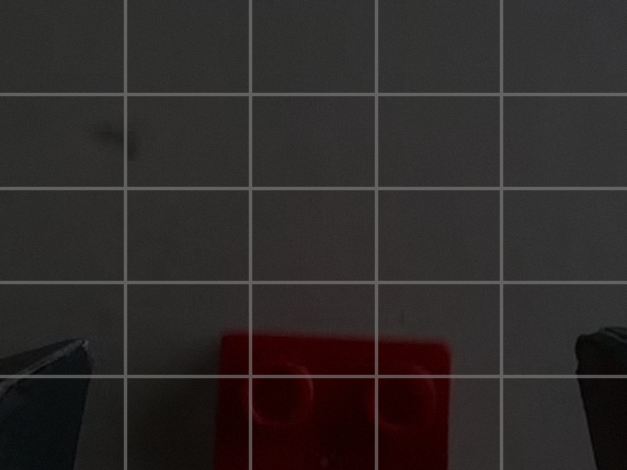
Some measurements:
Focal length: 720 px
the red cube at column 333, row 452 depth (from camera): 9.1 centimetres
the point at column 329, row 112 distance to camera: 12.7 centimetres
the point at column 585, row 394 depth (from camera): 10.2 centimetres
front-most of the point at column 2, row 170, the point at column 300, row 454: the point at column 300, row 454
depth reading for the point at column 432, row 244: 12.5 centimetres
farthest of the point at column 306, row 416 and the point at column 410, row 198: the point at column 410, row 198
